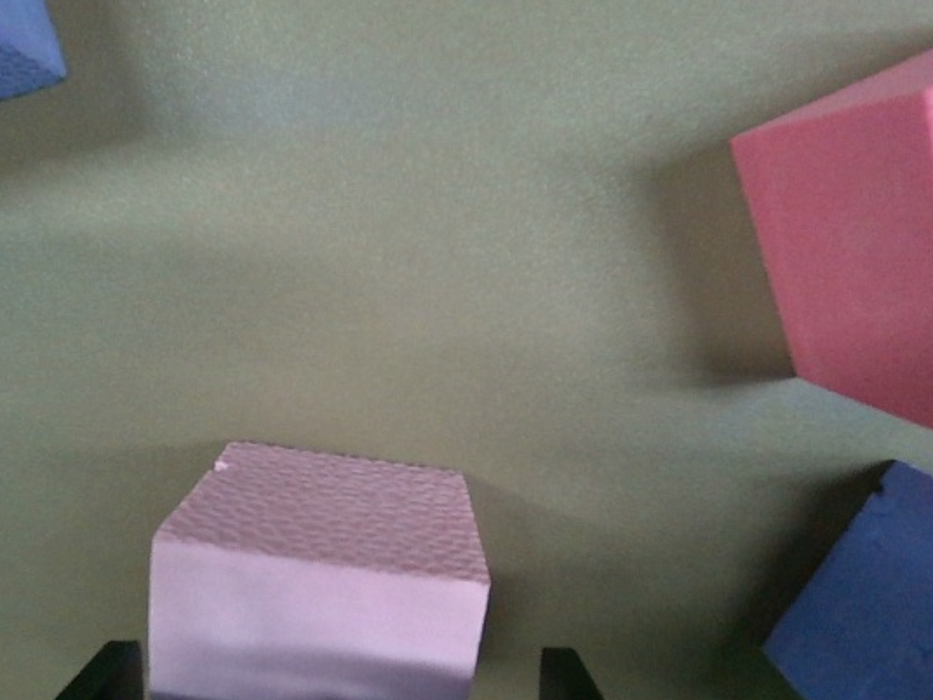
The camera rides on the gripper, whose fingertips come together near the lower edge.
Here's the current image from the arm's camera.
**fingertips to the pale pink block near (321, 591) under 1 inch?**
No

